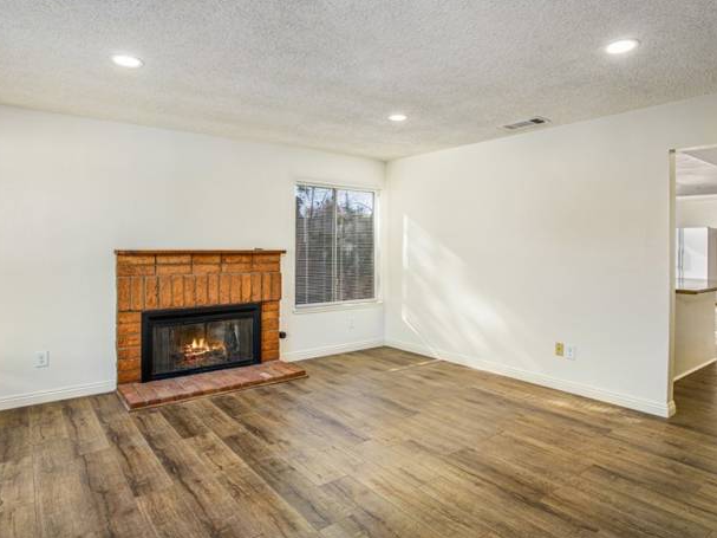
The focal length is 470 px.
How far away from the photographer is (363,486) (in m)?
2.62

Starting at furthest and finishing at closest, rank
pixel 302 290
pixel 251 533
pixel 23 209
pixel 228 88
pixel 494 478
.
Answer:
pixel 302 290 → pixel 23 209 → pixel 228 88 → pixel 494 478 → pixel 251 533

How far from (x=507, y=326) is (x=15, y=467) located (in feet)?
13.3

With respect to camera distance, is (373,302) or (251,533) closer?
(251,533)

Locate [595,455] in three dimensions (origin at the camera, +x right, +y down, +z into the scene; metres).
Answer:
(1.51, 1.19, 2.92)

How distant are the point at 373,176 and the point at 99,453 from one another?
422cm

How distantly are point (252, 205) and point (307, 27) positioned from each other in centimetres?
296

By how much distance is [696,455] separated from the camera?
2.87 metres

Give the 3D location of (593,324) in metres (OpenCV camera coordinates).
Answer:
(2.06, 0.49, 4.03)

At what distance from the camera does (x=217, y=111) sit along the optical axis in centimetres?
394

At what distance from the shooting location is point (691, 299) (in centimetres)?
474

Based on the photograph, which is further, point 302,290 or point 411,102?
point 302,290

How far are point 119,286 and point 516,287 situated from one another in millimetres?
3710

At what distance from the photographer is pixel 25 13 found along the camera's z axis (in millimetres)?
2326

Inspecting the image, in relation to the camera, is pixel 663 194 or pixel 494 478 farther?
pixel 663 194

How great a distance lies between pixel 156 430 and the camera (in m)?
3.46

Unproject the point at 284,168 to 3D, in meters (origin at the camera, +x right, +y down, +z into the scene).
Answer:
(-0.82, -1.13, 5.34)

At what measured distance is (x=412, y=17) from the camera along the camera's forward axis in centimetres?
224

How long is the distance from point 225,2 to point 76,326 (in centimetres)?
325

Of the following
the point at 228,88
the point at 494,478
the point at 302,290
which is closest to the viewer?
the point at 494,478

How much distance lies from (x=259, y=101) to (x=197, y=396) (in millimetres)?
2527

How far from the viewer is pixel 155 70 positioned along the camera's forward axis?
3.04 metres

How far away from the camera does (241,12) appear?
7.41 ft
